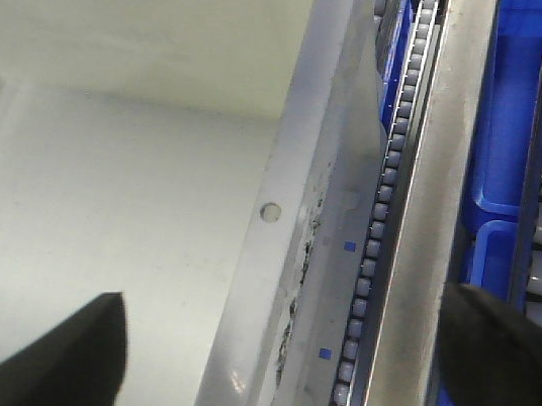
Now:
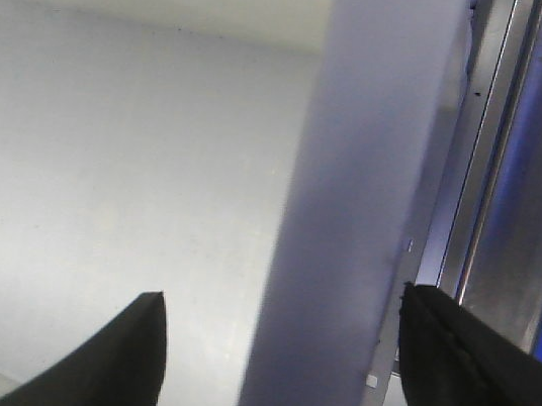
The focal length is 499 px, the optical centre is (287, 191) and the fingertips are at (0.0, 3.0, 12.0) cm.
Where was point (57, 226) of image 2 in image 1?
[68, 252]
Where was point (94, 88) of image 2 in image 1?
[114, 146]
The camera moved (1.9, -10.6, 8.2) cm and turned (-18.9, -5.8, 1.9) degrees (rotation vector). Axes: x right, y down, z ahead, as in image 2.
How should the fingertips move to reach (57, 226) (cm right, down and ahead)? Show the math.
In image 1: (68, 252)
Lens distortion: small
Corrected for the turn = (68, 252) rotated by (18.9, 5.8, -1.9) degrees = (123, 93)
Parallax in y = 93 − 226 = -133 px
Pixels from centre = 93 − 191 = -98 px
Depth = (focal length × move down − pixels from centre × move ahead) / parallax = (499 × (-10.6) − (-98) × 8.2) / (-133) = (-5289.4 − (-803.6)) / (-133) = -4485.8 / (-133) = 33.7 cm
Right of the camera = (x − centre x) × depth / focal length = (57 − 287) × 33.7 / 499 = -15.5 cm
Down from the camera = (y − centre y) × depth / focal length = (226 − 191) × 33.7 / 499 = 2.4 cm
From the fingertips = (right, down, depth) − fingertips = (-15.5, 2.4, 33.7) − (0.0, 3.0, 12.0) = (-15.5, -0.6, 21.7) cm
If I closed now, would that point be between the fingertips? no
